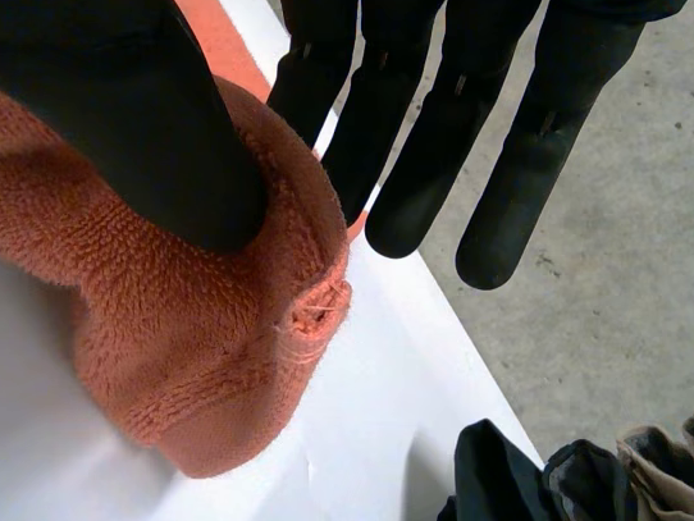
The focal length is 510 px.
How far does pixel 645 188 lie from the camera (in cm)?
47.2

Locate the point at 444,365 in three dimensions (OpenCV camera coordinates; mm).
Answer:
(80, 86, 413)

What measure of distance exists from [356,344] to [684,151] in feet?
1.196

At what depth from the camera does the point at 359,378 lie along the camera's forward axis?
0.278m

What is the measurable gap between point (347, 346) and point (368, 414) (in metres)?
0.040

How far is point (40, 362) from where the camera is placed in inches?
5.27

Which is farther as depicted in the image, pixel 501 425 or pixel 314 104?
pixel 501 425

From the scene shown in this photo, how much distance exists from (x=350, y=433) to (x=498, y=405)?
0.303 metres

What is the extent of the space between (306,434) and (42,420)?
111 mm

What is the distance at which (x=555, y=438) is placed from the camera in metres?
0.542

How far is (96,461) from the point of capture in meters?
0.133

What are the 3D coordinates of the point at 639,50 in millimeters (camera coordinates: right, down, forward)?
(255, -183, 449)

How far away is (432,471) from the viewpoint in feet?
0.955

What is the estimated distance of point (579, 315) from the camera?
1.677 ft

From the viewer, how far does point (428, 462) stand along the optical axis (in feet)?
0.964

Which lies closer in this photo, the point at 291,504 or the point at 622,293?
the point at 291,504

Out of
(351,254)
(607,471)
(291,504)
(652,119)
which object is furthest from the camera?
(652,119)

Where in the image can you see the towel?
(181,339)
